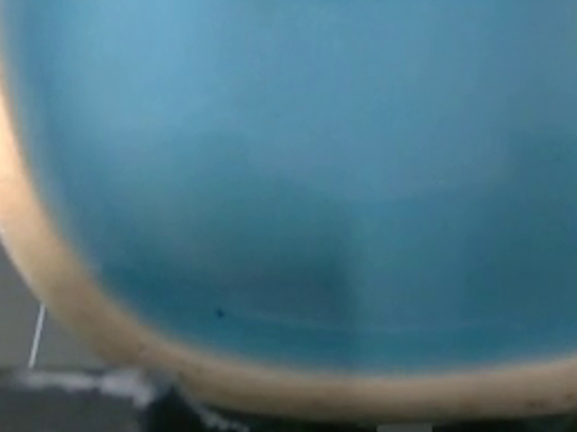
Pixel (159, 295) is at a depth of 72 mm.
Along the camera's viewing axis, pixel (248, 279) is 71 mm out.
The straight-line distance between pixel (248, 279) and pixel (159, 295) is 7 mm.
